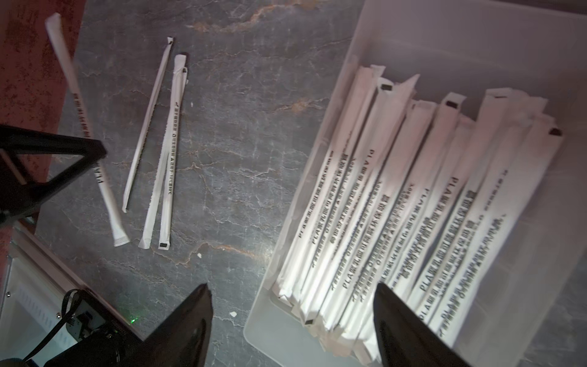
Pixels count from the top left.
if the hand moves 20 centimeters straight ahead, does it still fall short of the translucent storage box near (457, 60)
No.

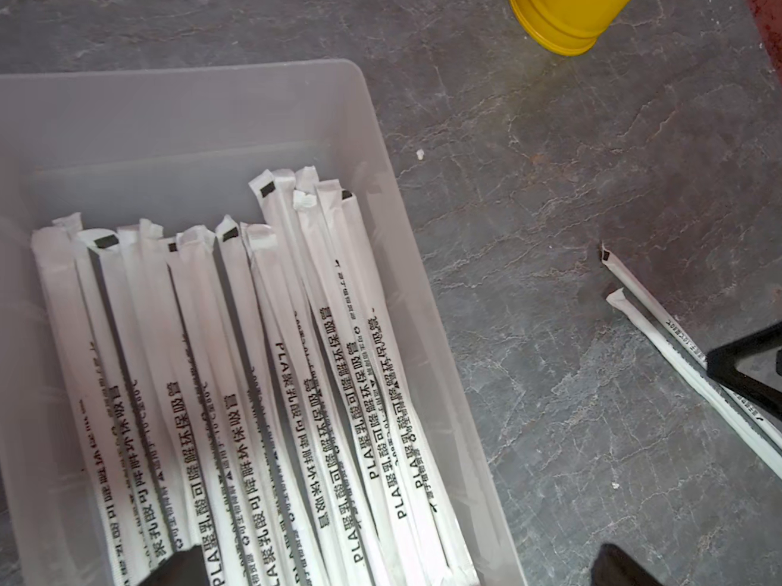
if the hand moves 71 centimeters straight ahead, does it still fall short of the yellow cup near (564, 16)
No.

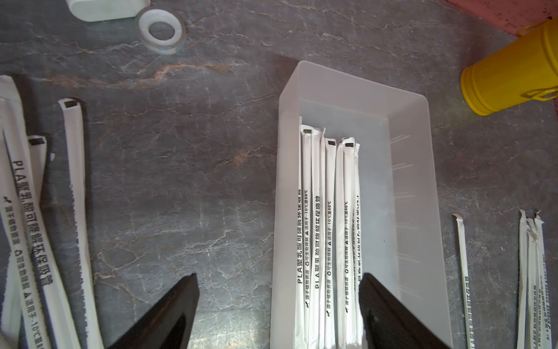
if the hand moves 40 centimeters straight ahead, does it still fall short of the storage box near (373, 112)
No.

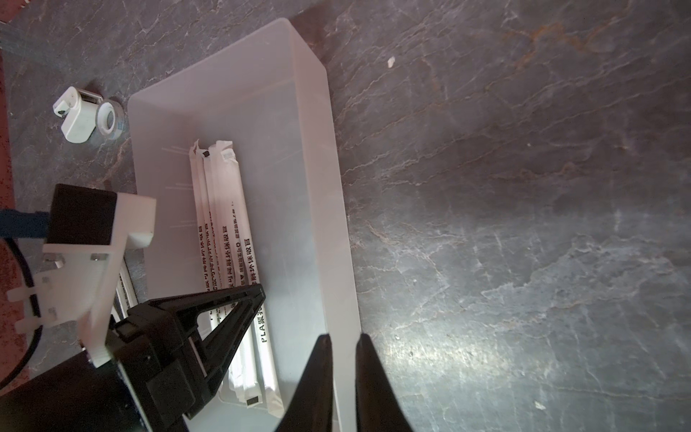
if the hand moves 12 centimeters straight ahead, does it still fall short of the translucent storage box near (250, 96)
Yes.

